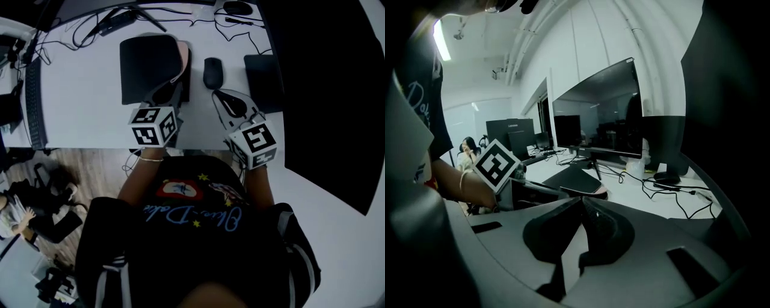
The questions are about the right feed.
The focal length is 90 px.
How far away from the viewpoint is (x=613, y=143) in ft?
1.181

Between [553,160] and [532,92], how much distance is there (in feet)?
5.818

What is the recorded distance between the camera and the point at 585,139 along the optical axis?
1.560ft

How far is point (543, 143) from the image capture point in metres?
1.268

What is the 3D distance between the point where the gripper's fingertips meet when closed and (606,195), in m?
0.222

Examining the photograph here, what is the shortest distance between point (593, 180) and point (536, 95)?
2073 millimetres

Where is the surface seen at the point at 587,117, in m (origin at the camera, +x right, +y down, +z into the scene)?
(0.035, -0.175, 0.421)

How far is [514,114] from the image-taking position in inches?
105.15

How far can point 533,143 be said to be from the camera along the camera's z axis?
108.9 centimetres

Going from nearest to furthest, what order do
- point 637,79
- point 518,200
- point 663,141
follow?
point 518,200 < point 637,79 < point 663,141

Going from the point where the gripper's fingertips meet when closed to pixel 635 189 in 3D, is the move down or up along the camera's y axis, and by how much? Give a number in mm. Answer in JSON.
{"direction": "down", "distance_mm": 77}

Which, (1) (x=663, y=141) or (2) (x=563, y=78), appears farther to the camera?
(2) (x=563, y=78)

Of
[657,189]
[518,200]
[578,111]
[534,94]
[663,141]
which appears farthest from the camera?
[534,94]

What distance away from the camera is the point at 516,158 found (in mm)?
129

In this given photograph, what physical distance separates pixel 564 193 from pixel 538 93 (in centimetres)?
206.2

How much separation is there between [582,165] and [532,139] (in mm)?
850

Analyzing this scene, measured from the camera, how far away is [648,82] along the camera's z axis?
29.9cm

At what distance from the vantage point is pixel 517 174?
150 mm

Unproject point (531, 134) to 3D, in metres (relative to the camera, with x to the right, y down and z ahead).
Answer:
(-0.614, -0.243, 1.039)

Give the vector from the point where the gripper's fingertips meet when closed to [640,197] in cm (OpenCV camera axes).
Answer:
(20.0, 8.9, 14.1)

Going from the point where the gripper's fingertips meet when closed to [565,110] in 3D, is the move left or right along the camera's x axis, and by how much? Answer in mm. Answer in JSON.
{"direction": "left", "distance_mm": 89}

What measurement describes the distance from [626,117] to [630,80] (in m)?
0.130

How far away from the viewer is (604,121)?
0.359 m

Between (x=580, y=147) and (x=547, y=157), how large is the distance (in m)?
0.448

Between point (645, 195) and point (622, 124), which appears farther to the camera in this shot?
point (622, 124)

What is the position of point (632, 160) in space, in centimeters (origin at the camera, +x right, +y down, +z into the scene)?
(20.3, 3.0, 32.9)

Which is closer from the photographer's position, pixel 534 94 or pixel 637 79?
pixel 637 79
